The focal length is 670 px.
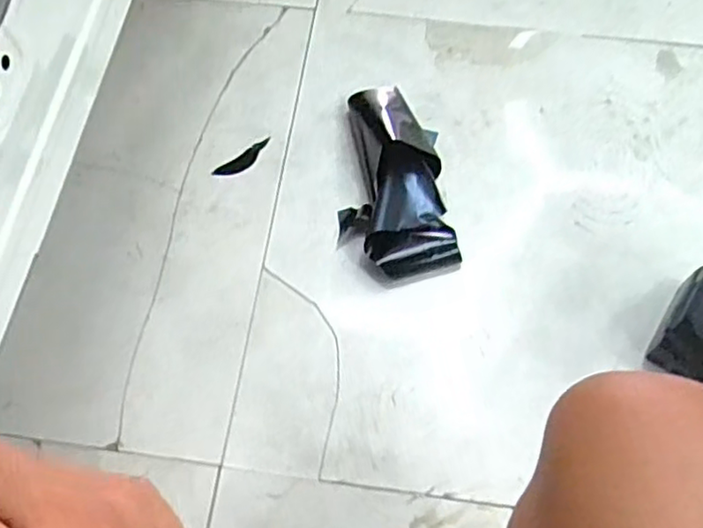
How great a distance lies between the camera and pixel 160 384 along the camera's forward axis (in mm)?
720

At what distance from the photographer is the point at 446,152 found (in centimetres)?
83.6

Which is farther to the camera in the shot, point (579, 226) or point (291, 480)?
point (579, 226)

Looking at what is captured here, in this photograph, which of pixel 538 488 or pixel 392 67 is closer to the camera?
pixel 538 488

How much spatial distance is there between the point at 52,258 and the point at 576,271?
596 millimetres

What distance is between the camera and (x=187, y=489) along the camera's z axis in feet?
2.210

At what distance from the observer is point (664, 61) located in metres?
0.899

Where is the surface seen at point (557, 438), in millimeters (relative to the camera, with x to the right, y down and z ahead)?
(112, 95, 366)

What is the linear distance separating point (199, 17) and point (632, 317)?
685mm

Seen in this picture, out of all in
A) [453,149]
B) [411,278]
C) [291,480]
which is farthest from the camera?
[453,149]

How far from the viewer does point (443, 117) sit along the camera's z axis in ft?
2.807

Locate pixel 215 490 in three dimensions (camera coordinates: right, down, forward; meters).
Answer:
(-0.135, 0.226, 0.673)

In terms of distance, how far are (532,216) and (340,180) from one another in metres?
0.231

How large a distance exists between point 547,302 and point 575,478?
1.403ft

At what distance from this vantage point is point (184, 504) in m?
0.668

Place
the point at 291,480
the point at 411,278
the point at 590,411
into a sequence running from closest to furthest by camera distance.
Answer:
the point at 590,411, the point at 291,480, the point at 411,278

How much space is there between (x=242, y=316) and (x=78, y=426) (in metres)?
0.202

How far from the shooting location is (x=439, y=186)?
0.819 m

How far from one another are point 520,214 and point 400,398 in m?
0.267

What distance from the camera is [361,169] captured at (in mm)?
806

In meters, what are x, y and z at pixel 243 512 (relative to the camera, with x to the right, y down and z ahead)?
(-0.107, 0.245, 0.665)

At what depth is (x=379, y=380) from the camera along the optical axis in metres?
0.716
